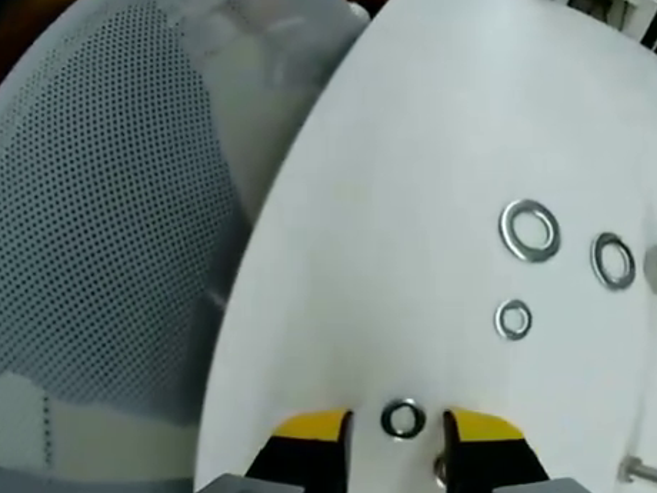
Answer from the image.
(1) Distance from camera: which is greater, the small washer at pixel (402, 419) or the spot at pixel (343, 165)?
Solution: spot at pixel (343, 165)
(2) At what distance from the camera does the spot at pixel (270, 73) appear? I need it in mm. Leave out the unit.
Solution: 193
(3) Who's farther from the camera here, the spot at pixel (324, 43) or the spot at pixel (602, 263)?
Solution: spot at pixel (324, 43)
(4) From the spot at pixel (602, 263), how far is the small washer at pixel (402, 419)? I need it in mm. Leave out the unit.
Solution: 134
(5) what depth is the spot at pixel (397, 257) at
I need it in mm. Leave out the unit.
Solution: 140
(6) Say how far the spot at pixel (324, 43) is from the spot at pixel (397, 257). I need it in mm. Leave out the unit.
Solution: 200
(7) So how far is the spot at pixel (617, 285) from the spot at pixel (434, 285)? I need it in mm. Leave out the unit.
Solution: 108
